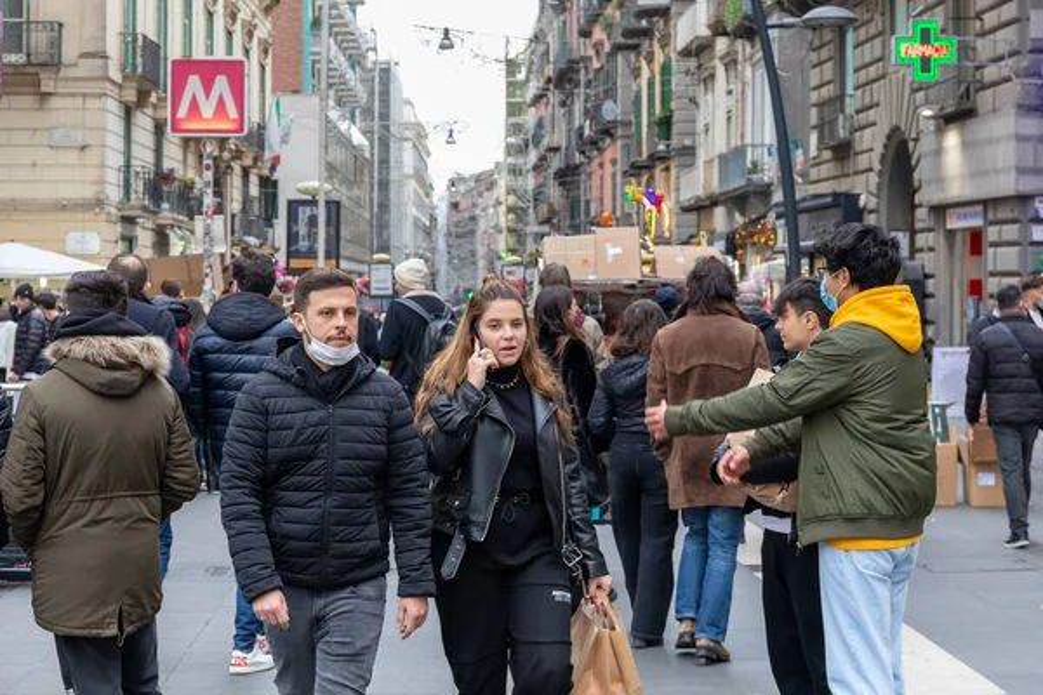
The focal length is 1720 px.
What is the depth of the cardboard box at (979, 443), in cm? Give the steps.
Endpoints: (981, 422), (981, 463)
True size ~ 32.8 cm
Size in pixels = 463 - 422 = 41 px
Depth = focal length * true size / size in pixels = 1720 * 32.8 / 41 = 1376.0 cm
